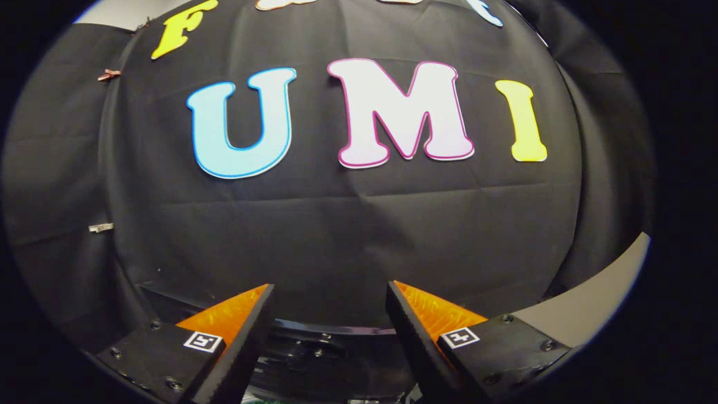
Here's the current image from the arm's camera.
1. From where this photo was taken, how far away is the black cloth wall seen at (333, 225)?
About 52.6 centimeters.
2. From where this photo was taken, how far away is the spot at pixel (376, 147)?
About 50.6 centimeters.
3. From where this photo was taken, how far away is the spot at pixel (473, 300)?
About 58.3 centimeters.
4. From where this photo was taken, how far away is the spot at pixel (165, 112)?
About 43.2 centimeters.
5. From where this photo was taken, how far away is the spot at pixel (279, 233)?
About 51.7 centimeters.
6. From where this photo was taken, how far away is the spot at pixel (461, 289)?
About 57.4 centimeters.
